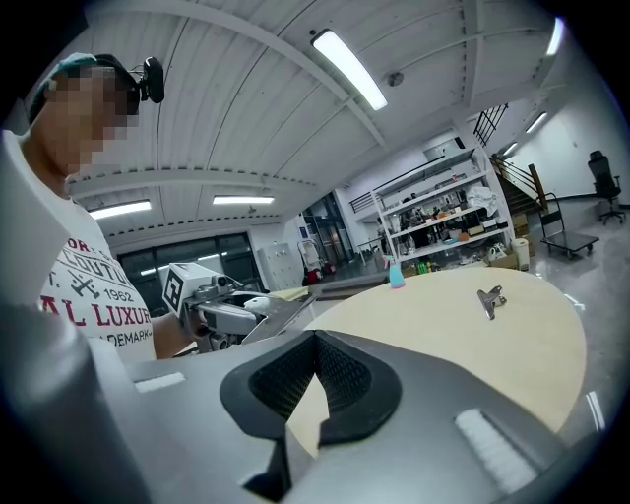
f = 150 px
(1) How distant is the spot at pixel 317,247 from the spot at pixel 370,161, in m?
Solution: 2.862 metres
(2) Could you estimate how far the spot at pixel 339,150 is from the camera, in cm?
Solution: 244.7 centimetres
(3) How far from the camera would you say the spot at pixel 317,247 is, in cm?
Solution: 470.7 centimetres
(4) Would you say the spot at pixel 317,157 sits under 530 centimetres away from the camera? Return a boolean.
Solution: true
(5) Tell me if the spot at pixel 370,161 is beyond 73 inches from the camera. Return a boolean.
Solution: true
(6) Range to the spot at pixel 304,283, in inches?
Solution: 176.4 inches
